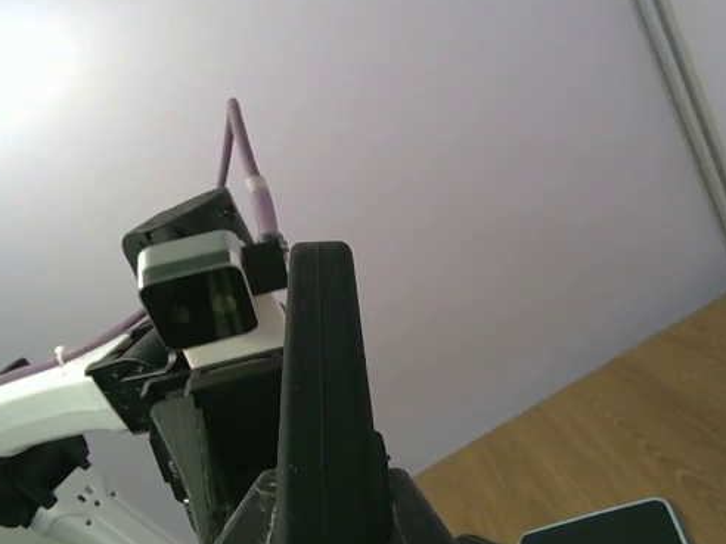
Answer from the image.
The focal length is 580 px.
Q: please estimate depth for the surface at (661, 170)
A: Its depth is about 81.7 centimeters.
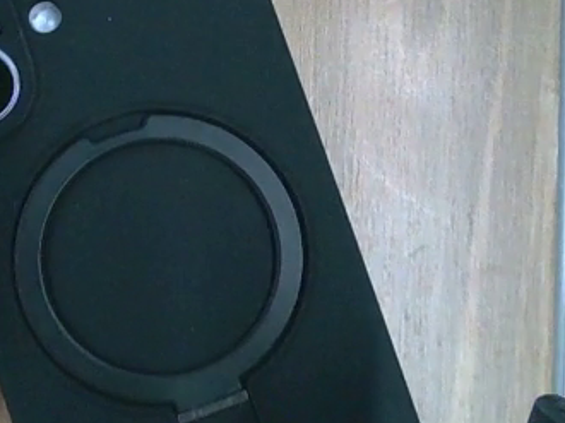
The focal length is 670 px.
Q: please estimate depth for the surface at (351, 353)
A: Its depth is about 13.9 centimeters.
